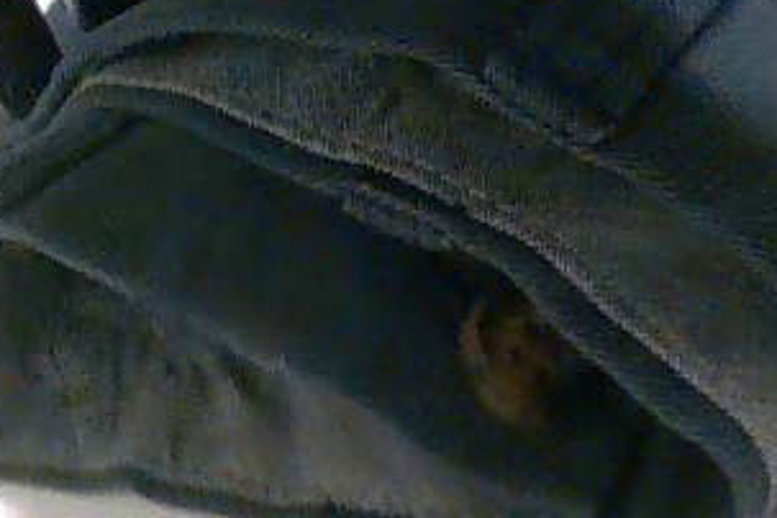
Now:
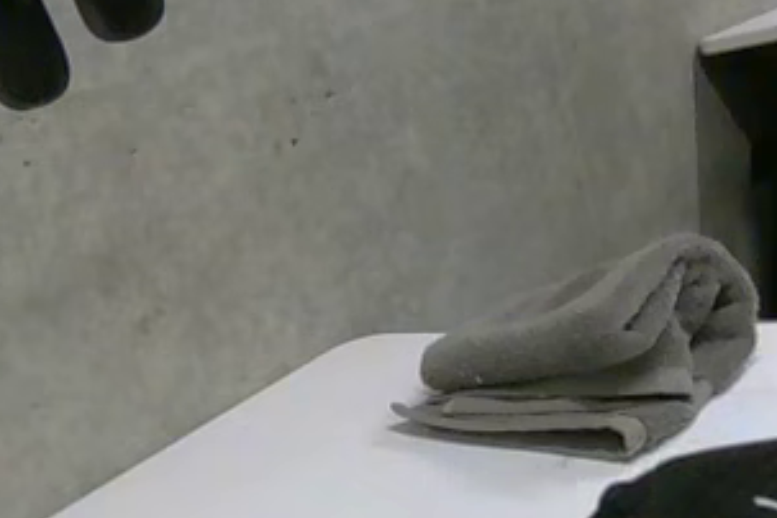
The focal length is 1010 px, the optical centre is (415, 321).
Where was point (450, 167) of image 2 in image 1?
out of view
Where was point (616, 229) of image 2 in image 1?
out of view
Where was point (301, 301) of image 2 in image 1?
out of view
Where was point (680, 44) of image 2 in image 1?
out of view
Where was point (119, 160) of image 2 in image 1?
out of view
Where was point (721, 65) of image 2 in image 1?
out of view
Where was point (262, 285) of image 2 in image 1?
out of view
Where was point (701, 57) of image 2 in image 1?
out of view
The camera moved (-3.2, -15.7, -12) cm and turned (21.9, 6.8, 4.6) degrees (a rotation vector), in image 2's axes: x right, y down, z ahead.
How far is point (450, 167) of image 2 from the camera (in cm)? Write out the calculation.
Match in image 1: out of view, so can't triangulate
Estimated depth ≈ 119.3 cm
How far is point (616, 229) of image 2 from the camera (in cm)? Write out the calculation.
Match in image 1: out of view, so can't triangulate
Estimated depth ≈ 150.4 cm
